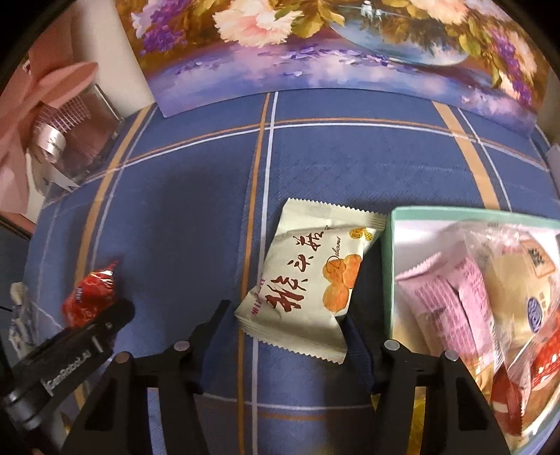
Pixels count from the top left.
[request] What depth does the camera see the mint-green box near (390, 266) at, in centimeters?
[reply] 9.9 centimeters.
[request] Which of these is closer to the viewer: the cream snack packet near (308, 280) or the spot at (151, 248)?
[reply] The cream snack packet near (308, 280).
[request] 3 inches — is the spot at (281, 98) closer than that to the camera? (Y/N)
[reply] N.
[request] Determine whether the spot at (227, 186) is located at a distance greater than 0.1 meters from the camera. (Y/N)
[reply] Y.
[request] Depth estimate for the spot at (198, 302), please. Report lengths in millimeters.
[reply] 137 millimeters.
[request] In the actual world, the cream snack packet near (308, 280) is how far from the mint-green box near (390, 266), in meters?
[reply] 0.043 meters.
